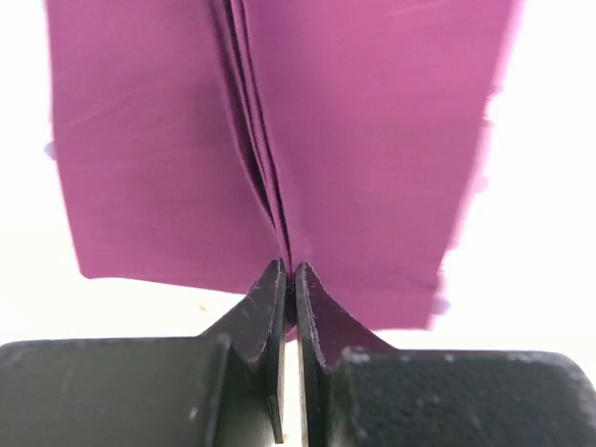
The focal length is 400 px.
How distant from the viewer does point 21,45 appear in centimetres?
22.4

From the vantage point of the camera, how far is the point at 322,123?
22.2 centimetres

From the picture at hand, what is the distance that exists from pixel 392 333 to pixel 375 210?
91 mm

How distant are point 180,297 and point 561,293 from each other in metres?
0.257

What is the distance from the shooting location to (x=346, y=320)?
8.9 cm

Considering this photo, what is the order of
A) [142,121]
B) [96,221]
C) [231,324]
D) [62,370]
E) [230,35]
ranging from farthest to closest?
[96,221], [142,121], [230,35], [231,324], [62,370]

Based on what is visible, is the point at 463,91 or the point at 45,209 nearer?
the point at 463,91

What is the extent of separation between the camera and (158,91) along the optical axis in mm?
221

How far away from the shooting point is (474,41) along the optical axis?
21.6 centimetres

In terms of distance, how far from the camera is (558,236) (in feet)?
0.845

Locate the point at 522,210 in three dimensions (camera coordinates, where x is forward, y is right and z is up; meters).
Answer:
(0.253, 0.142, 0.008)

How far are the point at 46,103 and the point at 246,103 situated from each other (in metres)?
0.121

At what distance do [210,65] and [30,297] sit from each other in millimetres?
200

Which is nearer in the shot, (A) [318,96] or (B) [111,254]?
(A) [318,96]

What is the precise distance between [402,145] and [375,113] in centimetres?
2.5

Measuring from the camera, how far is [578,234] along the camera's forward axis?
10.12 inches

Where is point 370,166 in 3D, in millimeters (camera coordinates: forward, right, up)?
(233, 42, 33)

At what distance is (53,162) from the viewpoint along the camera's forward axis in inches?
9.56

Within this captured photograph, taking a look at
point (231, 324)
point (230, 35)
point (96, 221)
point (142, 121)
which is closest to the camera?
point (231, 324)

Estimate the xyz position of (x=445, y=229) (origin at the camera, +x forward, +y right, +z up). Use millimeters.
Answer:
(252, 93, -4)

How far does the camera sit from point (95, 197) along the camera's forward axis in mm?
245

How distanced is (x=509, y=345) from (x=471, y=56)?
0.224 metres

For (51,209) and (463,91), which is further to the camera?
(51,209)
